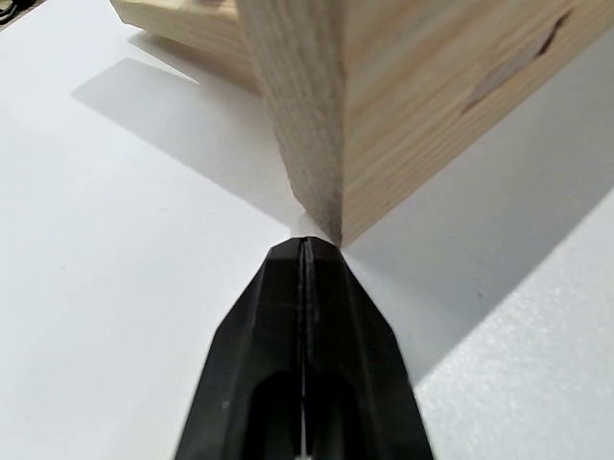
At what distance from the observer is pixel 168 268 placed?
106 mm

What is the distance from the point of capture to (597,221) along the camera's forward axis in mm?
89

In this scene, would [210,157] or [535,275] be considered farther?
[210,157]

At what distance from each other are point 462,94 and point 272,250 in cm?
6.4

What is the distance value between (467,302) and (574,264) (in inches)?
1.30

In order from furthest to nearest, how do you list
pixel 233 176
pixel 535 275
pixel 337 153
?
pixel 233 176, pixel 535 275, pixel 337 153

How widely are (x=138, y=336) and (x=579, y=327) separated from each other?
130 millimetres

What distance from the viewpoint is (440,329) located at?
82 mm

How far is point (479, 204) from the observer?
0.099 metres

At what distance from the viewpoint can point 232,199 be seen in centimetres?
11.7

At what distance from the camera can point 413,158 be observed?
0.261ft

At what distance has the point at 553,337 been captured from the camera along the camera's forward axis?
3.05 inches

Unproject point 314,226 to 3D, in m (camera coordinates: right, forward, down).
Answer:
(0.003, 0.103, -0.004)

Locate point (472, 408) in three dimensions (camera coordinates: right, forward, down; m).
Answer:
(0.042, 0.073, 0.043)

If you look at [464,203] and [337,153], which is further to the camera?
[464,203]

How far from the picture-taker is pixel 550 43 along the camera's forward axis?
0.088m

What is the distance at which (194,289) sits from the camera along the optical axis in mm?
100

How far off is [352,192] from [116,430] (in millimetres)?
95

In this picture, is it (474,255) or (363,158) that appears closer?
(363,158)

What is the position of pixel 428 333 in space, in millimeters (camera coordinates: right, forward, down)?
(35, 82, 27)

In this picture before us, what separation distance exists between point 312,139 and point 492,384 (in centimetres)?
7.7

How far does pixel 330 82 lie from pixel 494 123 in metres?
0.088

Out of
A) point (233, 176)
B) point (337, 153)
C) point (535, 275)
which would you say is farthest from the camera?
point (233, 176)
